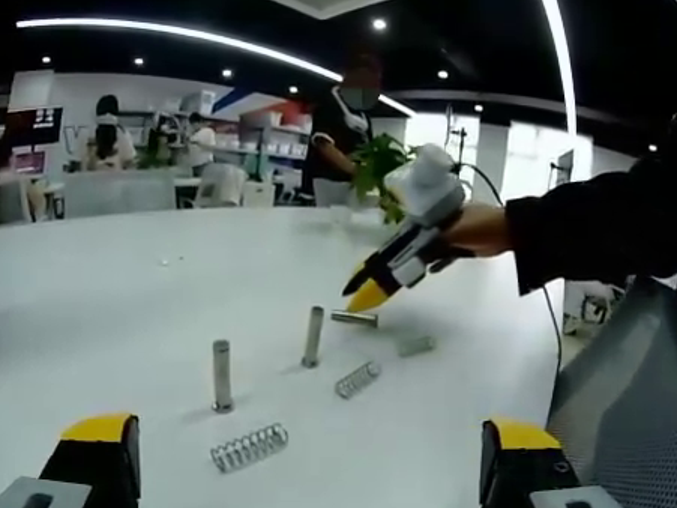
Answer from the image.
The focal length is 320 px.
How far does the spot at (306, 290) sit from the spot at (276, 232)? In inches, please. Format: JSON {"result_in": 17.3}
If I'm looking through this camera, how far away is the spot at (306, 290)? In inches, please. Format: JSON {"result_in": 18.9}
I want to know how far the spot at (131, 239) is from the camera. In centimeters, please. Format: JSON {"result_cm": 61.5}
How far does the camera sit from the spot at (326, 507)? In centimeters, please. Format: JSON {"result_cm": 14.2}
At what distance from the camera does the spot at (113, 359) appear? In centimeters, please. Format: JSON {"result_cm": 22.7}
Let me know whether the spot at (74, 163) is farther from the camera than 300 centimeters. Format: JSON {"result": false}
